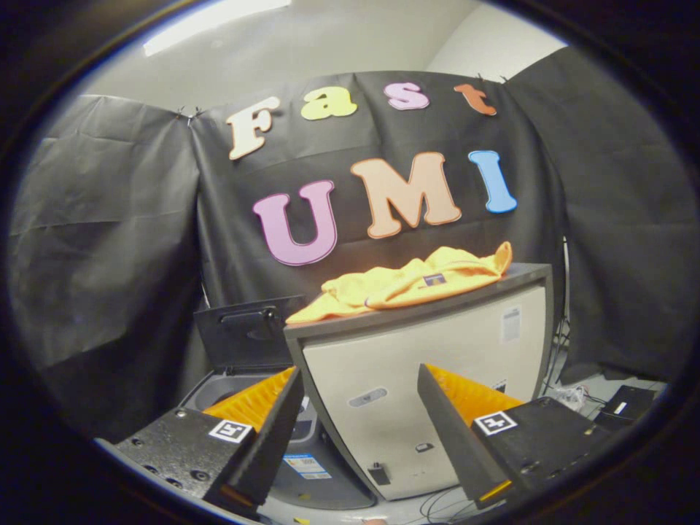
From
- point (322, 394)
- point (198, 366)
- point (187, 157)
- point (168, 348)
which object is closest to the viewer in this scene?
point (322, 394)

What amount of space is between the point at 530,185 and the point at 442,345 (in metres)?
0.93

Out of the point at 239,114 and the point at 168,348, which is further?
the point at 239,114

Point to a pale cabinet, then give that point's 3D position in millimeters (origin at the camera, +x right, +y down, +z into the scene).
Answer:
(400, 375), at (62, 161, 263)

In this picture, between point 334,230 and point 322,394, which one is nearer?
point 322,394

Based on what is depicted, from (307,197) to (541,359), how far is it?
0.78 m

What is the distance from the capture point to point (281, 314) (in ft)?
1.80

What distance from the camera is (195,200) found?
0.73m

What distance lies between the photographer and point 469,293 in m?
0.27

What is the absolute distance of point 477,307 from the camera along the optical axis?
27.0 centimetres

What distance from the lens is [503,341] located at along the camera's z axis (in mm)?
271

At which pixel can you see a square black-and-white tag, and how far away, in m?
(230,430), 0.056 m

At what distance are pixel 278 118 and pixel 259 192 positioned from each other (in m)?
0.38

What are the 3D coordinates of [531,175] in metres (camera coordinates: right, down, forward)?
(0.767, -0.443, 0.736)

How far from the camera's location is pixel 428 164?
28.40 inches

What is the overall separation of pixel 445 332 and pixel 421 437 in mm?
222

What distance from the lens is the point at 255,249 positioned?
782 mm

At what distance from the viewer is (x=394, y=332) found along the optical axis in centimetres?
26.2

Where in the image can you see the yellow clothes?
(401,283)

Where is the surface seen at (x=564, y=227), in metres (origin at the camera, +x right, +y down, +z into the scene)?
(0.983, -0.205, 0.757)
